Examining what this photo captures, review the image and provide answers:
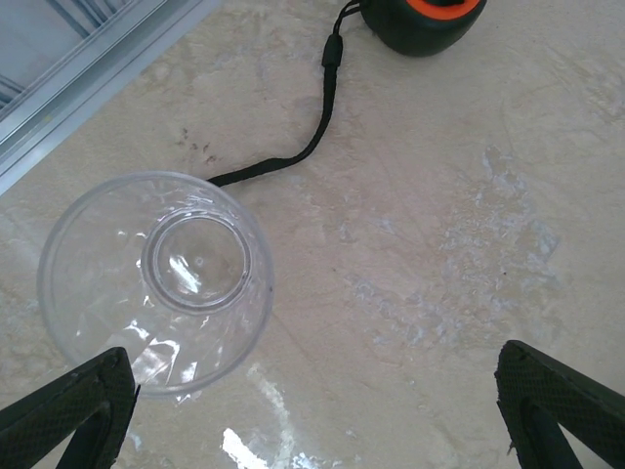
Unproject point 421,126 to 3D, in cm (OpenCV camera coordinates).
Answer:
(6.2, -5.8, 20.9)

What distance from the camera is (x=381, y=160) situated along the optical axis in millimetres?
208

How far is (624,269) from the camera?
0.733ft

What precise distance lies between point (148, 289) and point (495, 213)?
194 mm

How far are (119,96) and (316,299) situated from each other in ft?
0.484

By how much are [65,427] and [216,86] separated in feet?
0.558

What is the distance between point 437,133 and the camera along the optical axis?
0.690ft

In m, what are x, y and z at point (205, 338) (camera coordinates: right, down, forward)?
(-0.055, 0.056, 0.202)

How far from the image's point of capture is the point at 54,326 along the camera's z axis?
0.194 metres

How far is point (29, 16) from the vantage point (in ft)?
0.611

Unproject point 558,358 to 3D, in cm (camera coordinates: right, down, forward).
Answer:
(14.6, 7.4, 22.1)

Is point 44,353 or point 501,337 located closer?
point 44,353

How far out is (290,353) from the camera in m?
0.206

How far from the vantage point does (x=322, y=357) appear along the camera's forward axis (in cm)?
20.8

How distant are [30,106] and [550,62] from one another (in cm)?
28.4

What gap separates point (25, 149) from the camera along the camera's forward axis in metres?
0.192

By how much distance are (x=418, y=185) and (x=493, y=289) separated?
7.4 cm

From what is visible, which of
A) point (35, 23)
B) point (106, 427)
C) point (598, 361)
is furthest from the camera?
point (598, 361)

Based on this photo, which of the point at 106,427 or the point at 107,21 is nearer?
the point at 106,427

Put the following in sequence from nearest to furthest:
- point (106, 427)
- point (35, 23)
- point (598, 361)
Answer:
1. point (106, 427)
2. point (35, 23)
3. point (598, 361)

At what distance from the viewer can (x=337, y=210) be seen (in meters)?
0.206

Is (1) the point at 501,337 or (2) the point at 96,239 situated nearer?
(2) the point at 96,239

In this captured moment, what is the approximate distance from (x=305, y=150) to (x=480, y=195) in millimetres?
102
